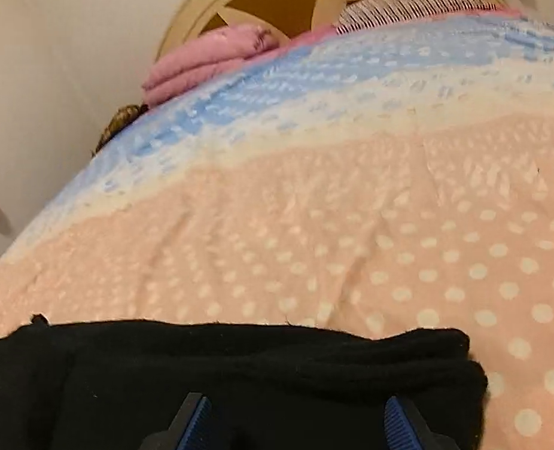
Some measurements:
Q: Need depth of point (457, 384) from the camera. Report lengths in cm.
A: Point (457, 384) sits about 10.3 centimeters away.
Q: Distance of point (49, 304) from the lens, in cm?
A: The depth is 37.1 centimeters.
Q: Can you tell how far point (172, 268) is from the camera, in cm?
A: 27.1 centimeters or so.
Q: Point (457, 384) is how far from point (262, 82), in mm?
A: Best guess: 884 millimeters.
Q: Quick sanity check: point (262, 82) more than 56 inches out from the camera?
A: No.
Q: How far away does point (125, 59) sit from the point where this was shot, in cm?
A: 195.4 centimeters.
